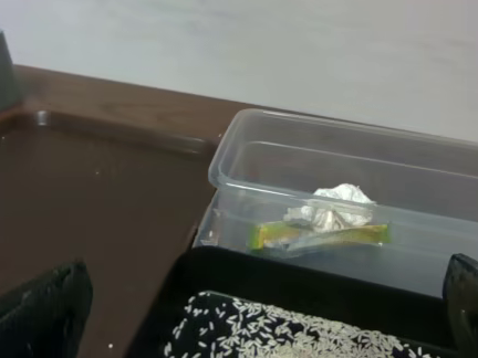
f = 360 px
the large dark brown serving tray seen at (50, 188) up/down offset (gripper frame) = Down 0.111 meters
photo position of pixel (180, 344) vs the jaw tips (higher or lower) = Lower
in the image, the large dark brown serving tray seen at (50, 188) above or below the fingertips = Above
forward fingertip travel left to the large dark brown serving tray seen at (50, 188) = 0.249 meters
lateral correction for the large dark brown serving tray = Left
